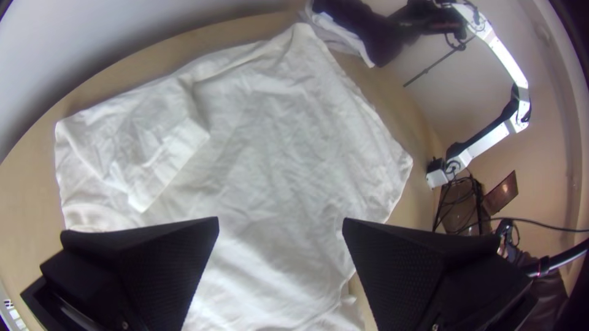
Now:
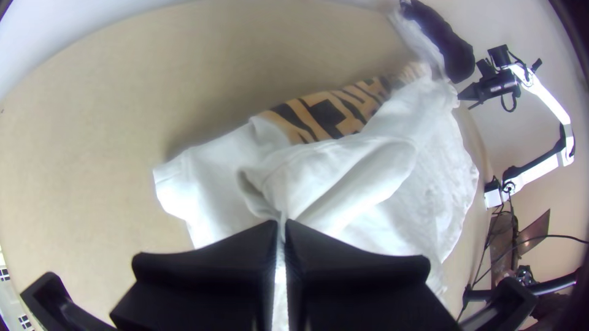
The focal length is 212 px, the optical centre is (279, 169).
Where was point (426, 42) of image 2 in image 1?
[339, 33]
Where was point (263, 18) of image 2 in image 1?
[144, 78]
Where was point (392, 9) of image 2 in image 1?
[303, 5]
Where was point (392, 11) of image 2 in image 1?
[304, 7]
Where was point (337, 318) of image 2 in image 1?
on the gripper
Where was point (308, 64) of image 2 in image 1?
hidden
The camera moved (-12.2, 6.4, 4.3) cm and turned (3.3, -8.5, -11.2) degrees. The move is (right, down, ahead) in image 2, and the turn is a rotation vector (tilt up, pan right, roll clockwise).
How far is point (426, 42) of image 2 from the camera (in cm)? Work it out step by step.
Same point in image 1: (339, 33)
Lens distortion: too large to triangulate
Estimated depth ≈ 42.4 cm
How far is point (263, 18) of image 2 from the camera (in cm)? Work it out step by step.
Same point in image 1: (144, 78)
Lens distortion: too large to triangulate
Estimated depth ≈ 26.4 cm
